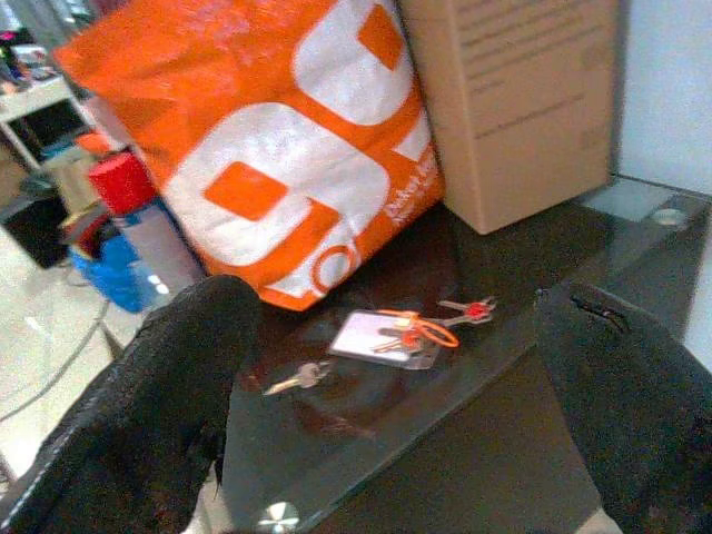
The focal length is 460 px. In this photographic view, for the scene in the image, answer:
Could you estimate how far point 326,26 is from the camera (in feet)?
1.270

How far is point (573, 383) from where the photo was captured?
85 millimetres

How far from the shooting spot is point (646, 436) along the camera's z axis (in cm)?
6.7

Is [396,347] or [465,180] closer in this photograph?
[396,347]

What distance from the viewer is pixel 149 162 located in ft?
1.357

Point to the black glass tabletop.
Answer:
(418, 403)

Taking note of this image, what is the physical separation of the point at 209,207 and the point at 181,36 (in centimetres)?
14.3

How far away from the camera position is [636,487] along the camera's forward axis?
0.068 meters

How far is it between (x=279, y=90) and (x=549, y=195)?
312mm

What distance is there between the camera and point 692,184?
1.605 ft

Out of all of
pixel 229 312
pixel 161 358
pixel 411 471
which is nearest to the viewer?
pixel 161 358

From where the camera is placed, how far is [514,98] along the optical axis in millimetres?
428

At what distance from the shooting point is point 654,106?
474 mm

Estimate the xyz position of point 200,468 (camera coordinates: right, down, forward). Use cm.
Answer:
(-2.5, 3.2, 7.2)

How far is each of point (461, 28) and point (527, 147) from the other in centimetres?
14.3

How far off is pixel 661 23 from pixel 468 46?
0.655ft

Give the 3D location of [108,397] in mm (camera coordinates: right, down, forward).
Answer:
(-34, 18, 61)

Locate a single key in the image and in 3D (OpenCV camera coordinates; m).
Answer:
[298, 379], at (-0.058, 0.107, 0.432)

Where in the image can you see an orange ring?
(421, 326)

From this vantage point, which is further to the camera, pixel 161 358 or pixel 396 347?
pixel 396 347
